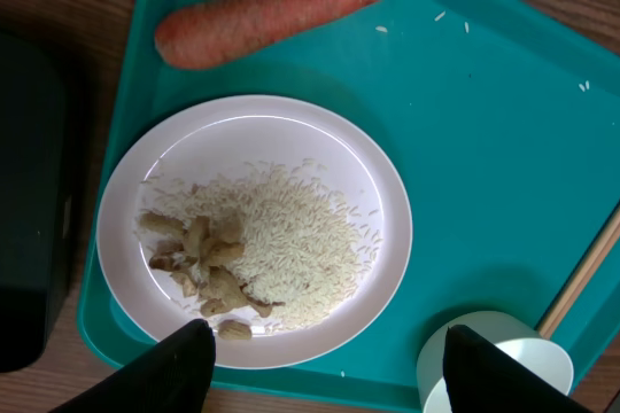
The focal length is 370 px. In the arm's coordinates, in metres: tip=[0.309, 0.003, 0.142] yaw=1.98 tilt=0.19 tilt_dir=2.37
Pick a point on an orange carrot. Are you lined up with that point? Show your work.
Orange carrot: pixel (212, 32)
Spot straight below the gripper: (288, 176)
Error right in the image ≈ -0.034 m
Error up in the image ≈ 0.078 m
Image right, in the arm's axes = (cos(yaw), sin(yaw)) = (cos(1.98), sin(1.98)) = (-0.398, 0.917)
Image up, in the arm's axes = (-sin(yaw), cos(yaw)) = (-0.917, -0.398)
Move = error right × image right + error up × image up = -0.034 × (-0.398, 0.917) + 0.078 × (-0.917, -0.398) = (-0.058, -0.062) m
Goal = tip + move = (0.309, 0.003) + (-0.058, -0.062) = (0.251, -0.059) m
Distance to move = √((-0.058)² + (-0.062)²) = 0.085 m
Lined up (within 0.02 m)? 0.085 ≥ 0.02, so no
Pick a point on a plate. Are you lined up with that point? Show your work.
Plate: pixel (239, 133)
Spot straight below the gripper: (288, 176)
Error right in the image ≈ -0.027 m
Error up in the image ≈ 0.027 m
Image right, in the arm's axes = (cos(yaw), sin(yaw)) = (cos(1.98), sin(1.98)) = (-0.398, 0.917)
Image up, in the arm's axes = (-sin(yaw), cos(yaw)) = (-0.917, -0.398)
Move = error right × image right + error up × image up = -0.027 × (-0.398, 0.917) + 0.027 × (-0.917, -0.398) = (-0.014, -0.036) m
Goal = tip + move = (0.309, 0.003) + (-0.014, -0.036) = (0.295, -0.033) m
Distance to move = √((-0.014)² + (-0.036)²) = 0.039 m
Lined up (within 0.02 m)? 0.039 ≥ 0.02, so no
